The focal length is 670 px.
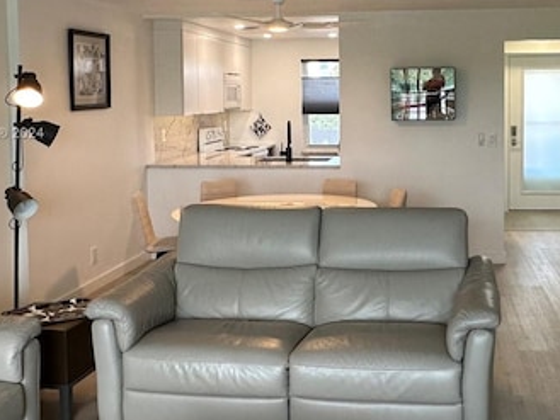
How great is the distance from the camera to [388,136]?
631cm

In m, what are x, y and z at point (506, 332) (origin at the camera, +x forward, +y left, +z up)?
(4.43, -1.51, -0.82)

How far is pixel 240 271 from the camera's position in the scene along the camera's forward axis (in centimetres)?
373

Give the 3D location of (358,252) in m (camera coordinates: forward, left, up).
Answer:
(3.61, -0.42, -0.23)

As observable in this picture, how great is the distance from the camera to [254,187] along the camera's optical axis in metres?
6.57

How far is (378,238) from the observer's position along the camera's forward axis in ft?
11.9

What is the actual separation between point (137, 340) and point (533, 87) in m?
7.07

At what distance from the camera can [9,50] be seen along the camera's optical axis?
4654 mm

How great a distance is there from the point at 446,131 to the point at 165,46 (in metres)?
2.85

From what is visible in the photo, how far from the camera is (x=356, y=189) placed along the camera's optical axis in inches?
247

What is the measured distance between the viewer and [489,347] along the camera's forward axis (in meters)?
2.82

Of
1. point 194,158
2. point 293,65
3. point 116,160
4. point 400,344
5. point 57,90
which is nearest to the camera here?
point 400,344

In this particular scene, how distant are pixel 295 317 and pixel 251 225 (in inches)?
22.7

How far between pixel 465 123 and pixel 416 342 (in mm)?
3565

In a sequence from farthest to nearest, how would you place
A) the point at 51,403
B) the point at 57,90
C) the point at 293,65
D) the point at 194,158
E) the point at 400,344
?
the point at 293,65, the point at 194,158, the point at 57,90, the point at 51,403, the point at 400,344

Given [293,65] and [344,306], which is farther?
[293,65]

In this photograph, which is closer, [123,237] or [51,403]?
[51,403]

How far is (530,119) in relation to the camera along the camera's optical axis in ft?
28.6

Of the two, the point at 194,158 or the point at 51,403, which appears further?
the point at 194,158

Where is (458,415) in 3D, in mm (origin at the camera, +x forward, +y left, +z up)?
(2895, -766, -874)

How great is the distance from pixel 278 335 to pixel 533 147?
671cm

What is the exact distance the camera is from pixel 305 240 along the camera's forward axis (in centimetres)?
370

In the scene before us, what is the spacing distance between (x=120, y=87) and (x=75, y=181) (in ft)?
3.56
